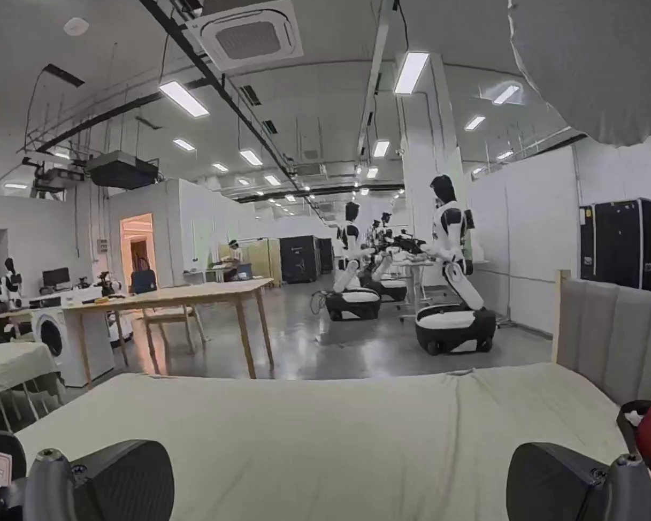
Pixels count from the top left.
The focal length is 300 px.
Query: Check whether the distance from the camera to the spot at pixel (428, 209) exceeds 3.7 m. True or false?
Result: True.
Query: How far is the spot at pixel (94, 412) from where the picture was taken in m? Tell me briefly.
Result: Roughly 0.82 m.
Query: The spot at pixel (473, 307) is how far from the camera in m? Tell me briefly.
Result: Roughly 2.38 m from the viewpoint.
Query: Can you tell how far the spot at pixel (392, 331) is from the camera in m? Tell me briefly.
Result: The spot at pixel (392, 331) sits about 3.22 m away.
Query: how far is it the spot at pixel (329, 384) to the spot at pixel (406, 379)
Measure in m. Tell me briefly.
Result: It comes to 0.29 m.
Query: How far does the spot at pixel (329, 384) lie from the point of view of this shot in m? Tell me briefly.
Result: The camera is 1.04 m from the spot at pixel (329, 384).
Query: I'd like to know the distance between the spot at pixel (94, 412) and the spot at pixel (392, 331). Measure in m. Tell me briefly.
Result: Close to 2.90 m.
